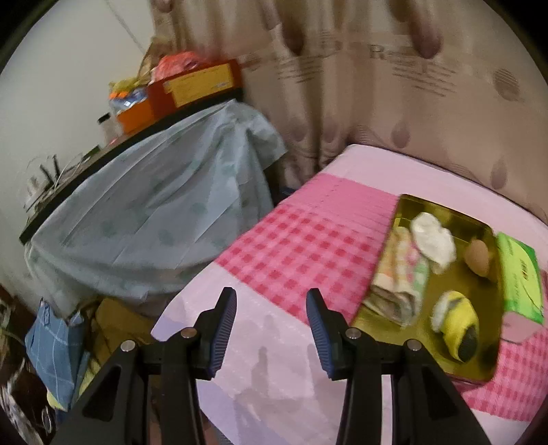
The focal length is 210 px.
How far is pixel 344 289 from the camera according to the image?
0.237 m

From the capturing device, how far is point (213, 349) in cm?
7.0

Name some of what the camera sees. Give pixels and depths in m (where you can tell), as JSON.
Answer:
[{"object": "yellow plush", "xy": [456, 322]}, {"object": "gold tray", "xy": [480, 332]}, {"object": "covered table", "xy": [154, 212], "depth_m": 0.601}, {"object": "white cloth", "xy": [433, 241], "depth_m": 0.194}, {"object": "beige sponge", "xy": [480, 258]}, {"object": "folded towel", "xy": [399, 284], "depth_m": 0.167}]

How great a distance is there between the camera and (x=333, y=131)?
484 millimetres

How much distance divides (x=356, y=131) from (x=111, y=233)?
78.4 cm

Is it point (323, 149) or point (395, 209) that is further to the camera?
point (323, 149)

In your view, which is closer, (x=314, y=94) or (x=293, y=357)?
(x=293, y=357)

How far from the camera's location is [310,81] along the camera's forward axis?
45.1 cm

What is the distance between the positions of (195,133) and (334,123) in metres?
0.426

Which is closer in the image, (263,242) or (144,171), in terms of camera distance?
(263,242)

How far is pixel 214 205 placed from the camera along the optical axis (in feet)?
2.301

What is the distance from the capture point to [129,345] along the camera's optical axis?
0.204ft

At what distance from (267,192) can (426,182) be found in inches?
25.17

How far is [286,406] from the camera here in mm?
153

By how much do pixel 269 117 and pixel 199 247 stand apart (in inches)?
21.36

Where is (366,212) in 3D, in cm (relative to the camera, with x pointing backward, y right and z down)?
(-32.5, 16.1, -3.9)

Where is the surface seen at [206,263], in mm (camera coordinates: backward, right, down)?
(-747, -236, 101)

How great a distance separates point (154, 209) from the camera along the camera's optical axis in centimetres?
59.7
